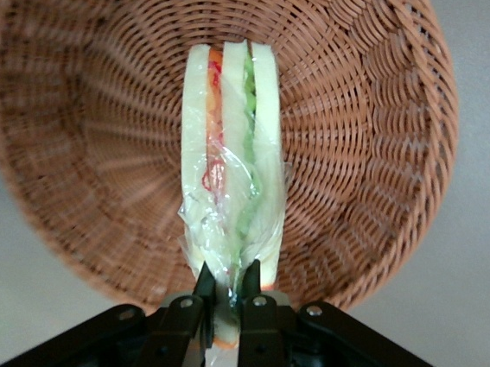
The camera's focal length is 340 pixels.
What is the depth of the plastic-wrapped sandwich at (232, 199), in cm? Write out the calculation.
Actual size ~ 15.2 cm
Edge pixels: (230, 345), (235, 43)
Size in pixels = sqrt((235 - 230)**2 + (345 - 43)**2) = 302 px
Distance from the camera = focal length * actual size / size in pixels = 340 * 15.2 / 302 = 17.1 cm
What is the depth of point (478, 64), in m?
0.221
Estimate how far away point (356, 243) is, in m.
0.235
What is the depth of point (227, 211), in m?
0.156
